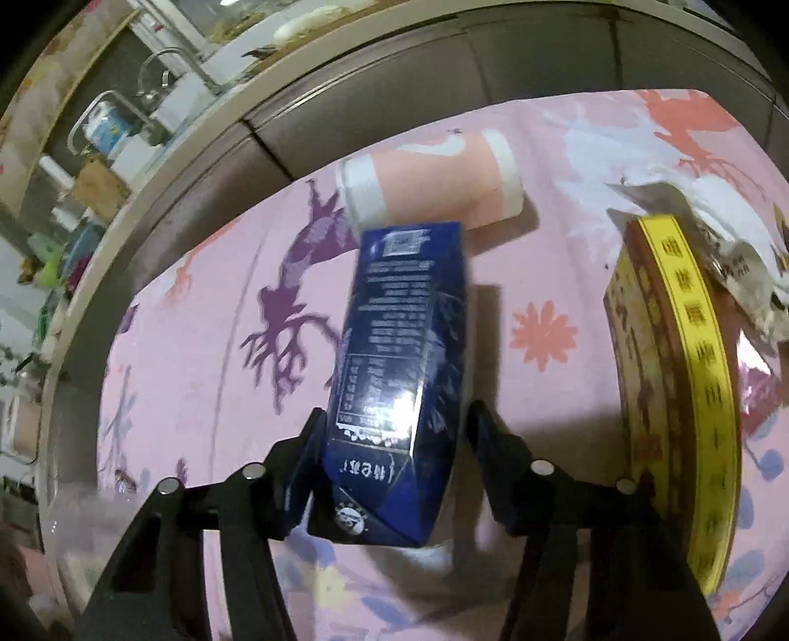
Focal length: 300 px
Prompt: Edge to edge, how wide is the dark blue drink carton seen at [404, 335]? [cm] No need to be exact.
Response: roughly 4 cm

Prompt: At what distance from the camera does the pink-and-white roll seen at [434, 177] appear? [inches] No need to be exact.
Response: roughly 4 in

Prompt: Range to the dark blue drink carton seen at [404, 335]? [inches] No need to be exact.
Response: roughly 4 in

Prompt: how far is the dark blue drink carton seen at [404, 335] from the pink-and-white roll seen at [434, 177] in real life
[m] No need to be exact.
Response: roughly 0.07 m

